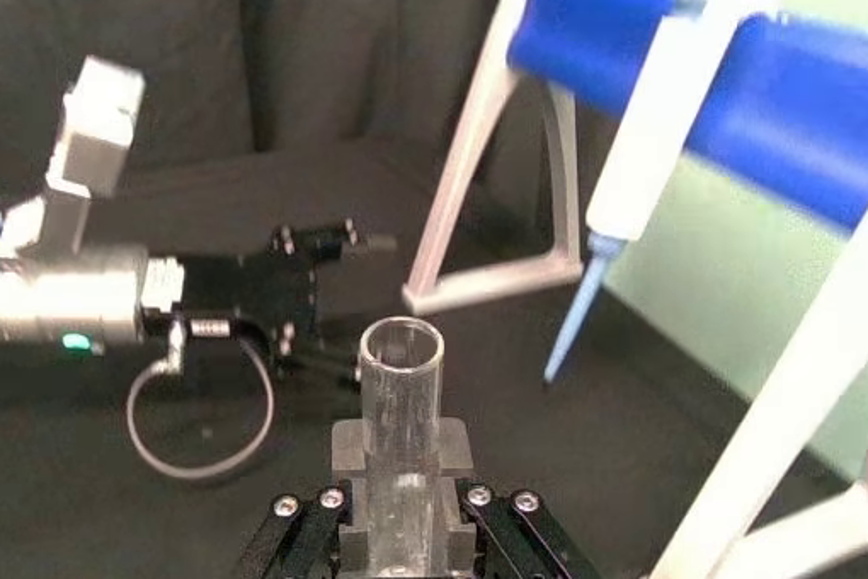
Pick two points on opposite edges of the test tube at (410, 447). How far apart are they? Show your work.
Real size ≈ 1.5 cm
Edges: (365, 447), (438, 447)
Size in pixels = 438 - 365 = 73 px
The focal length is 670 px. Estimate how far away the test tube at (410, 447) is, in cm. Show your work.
Depth = focal length · real size / size in pixels = 670 · 1.5 / 73 = 13.8 cm
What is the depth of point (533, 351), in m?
0.52
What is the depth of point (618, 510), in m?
0.40
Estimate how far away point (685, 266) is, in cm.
89.9
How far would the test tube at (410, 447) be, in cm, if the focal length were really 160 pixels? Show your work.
Depth = focal length · real size / size in pixels = 160 · 1.5 / 73 = 3.3 cm
